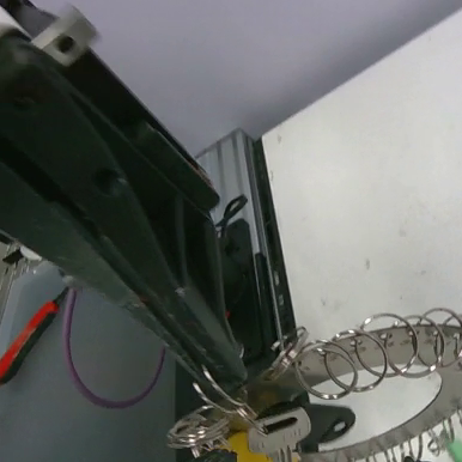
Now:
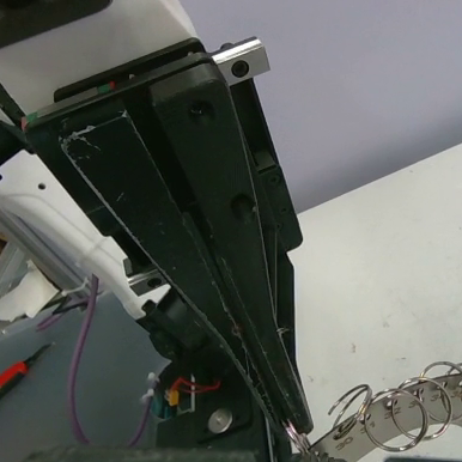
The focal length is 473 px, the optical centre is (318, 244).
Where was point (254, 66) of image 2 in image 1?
moved
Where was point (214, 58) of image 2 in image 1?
moved
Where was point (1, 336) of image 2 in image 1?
[33, 276]
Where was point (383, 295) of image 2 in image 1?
[399, 197]
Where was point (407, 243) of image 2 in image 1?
[426, 130]
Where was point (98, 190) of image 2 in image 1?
moved
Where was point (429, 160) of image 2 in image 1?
[450, 20]
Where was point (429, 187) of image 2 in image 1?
[451, 55]
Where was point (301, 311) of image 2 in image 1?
[310, 225]
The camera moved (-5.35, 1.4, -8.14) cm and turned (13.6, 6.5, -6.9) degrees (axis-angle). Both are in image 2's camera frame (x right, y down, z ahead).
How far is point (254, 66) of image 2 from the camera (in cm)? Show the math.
Same point in image 1: it moved, so can't triangulate
Depth by eye ≈ 15.4 cm
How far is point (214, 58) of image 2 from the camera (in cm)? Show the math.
Same point in image 1: it moved, so can't triangulate
Depth by eye ≈ 14.9 cm
